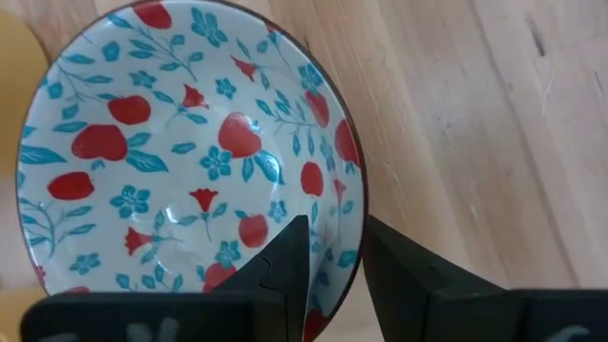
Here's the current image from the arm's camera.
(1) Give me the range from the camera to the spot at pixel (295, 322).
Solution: About 7 centimeters
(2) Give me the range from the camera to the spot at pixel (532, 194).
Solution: About 12 centimeters
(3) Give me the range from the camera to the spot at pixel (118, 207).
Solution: About 13 centimeters
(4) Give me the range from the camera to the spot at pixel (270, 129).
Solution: About 13 centimeters
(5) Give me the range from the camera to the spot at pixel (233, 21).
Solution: About 10 centimeters
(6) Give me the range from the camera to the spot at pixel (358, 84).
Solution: About 13 centimeters
